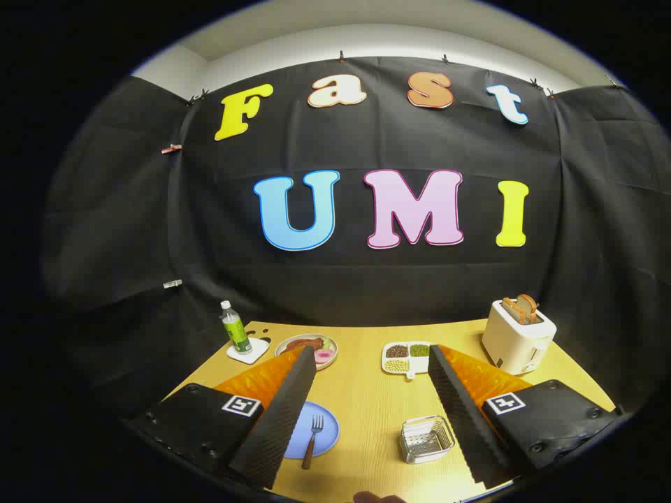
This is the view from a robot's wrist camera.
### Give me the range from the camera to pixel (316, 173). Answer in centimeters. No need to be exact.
Approximately 78 centimeters

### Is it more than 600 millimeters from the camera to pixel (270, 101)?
Yes

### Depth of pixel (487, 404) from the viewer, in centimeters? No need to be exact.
Approximately 5 centimeters

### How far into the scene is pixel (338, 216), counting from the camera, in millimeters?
Approximately 800 millimeters

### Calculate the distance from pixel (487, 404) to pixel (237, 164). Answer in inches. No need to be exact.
Approximately 40 inches

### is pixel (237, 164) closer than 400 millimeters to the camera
No

